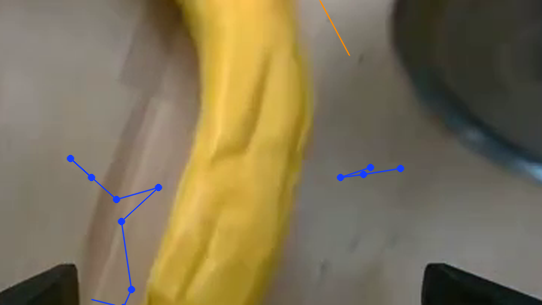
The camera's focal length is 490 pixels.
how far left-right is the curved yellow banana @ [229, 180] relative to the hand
Should be 0.6 cm left.
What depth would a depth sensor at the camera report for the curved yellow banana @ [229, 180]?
Depth: 9.6 cm.
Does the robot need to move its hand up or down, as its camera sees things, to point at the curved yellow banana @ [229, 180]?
Up, as the camera sees it.
